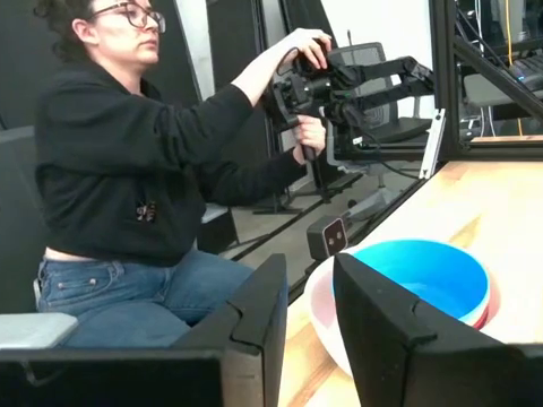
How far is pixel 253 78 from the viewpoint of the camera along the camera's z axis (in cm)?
68.4

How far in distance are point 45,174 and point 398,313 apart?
72.6 centimetres

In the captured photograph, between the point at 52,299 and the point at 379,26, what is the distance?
3.034 metres

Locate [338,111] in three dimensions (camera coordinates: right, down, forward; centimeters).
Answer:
(16.7, -22.8, 91.7)

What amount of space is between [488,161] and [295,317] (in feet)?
1.775

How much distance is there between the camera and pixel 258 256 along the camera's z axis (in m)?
2.760

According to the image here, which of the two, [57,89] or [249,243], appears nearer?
[57,89]

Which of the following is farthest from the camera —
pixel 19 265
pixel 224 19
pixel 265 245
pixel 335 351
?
pixel 265 245

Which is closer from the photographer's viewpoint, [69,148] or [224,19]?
[69,148]

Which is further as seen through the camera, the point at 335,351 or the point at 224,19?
the point at 224,19

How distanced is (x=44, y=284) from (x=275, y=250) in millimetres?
2185

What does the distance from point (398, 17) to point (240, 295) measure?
3.391 metres

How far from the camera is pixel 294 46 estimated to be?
26.57 inches

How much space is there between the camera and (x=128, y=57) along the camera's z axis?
2.340 ft

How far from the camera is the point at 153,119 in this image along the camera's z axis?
2.173ft

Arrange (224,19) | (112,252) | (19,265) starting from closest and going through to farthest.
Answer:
1. (112,252)
2. (19,265)
3. (224,19)

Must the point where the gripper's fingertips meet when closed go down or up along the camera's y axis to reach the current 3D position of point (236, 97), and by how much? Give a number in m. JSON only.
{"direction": "up", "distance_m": 0.212}

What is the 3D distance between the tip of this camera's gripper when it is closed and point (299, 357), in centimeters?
26.0

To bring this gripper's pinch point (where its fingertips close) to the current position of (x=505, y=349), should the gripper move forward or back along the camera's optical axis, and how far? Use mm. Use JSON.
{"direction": "back", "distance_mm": 71}

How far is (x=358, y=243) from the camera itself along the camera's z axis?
51.4 centimetres

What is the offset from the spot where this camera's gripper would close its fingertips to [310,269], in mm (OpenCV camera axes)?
(36, 63, 354)

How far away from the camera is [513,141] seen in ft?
2.385

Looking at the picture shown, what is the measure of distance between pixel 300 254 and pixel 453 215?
210.9 cm

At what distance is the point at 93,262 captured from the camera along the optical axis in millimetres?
680

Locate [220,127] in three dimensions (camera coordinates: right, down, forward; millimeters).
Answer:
(-93, -139, 679)

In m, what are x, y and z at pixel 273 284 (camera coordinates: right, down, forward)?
(0.000, 0.018, 0.084)

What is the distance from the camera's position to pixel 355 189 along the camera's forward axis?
140.22 inches
